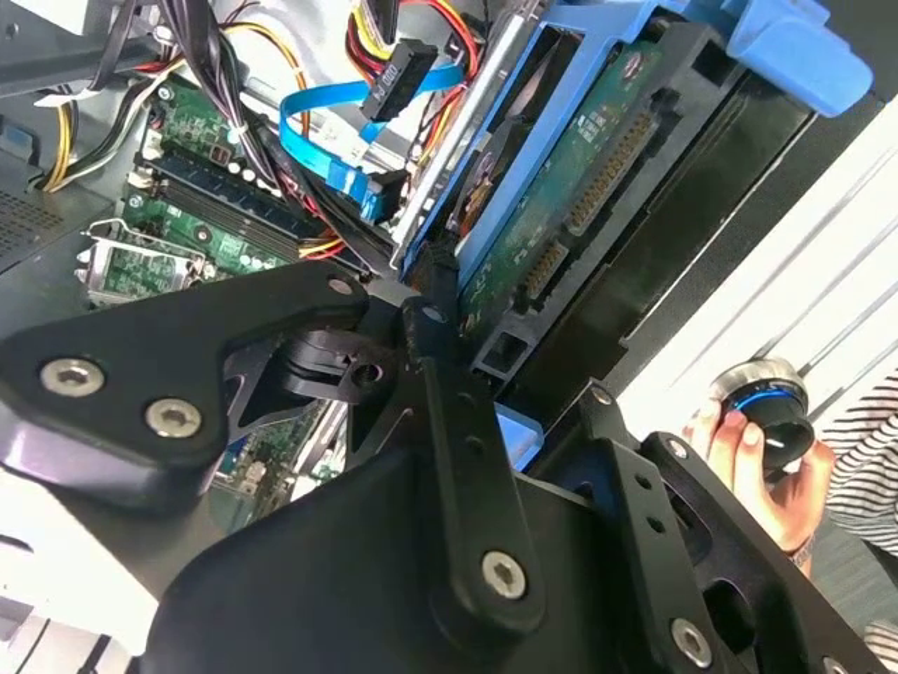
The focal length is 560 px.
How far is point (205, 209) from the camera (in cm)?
33.0
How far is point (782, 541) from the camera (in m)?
0.428
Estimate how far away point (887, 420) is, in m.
0.663
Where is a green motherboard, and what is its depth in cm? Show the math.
Position in the image: (519, 260)
Endpoints: (473, 339), (657, 47)
Span in pixels = √((657 − 473)² + (339 − 47)²) = 345 px
True span ≈ 6.7 cm
Depth = focal length × true span / span in pixels = 560 × 6.7 / 345 = 10.9 cm
